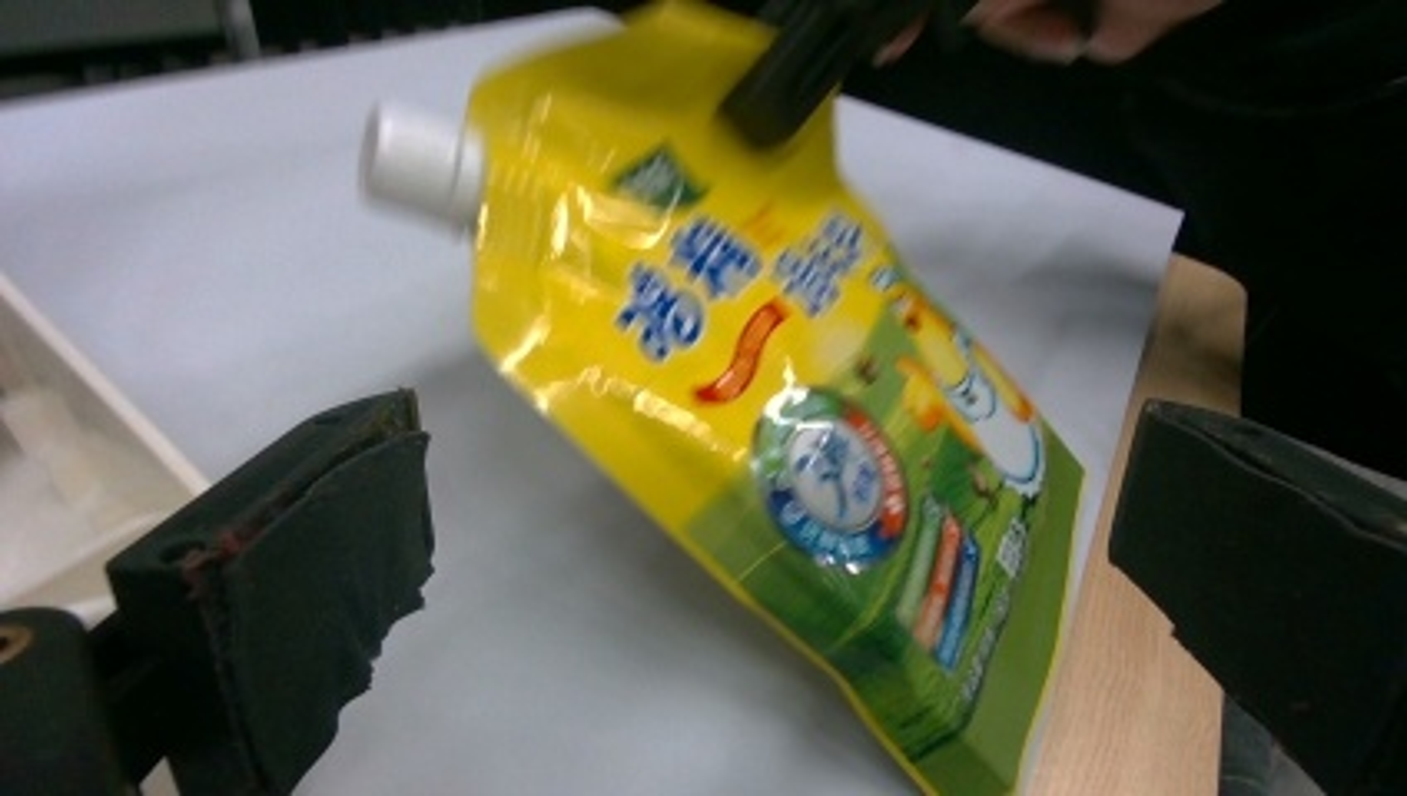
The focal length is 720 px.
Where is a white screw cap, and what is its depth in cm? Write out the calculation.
Position in the image: (413, 160)
Endpoints: (362, 144), (478, 183)
Apparent size = sqrt((478 - 362)^2 + (183 - 144)^2) = 122 px
Real size: about 2.8 cm
Depth = focal length * real size / apparent size = 720 * 2.8 / 122 = 16.5 cm
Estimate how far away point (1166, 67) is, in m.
0.29
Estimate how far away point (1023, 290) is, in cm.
35.3
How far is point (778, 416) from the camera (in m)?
0.17
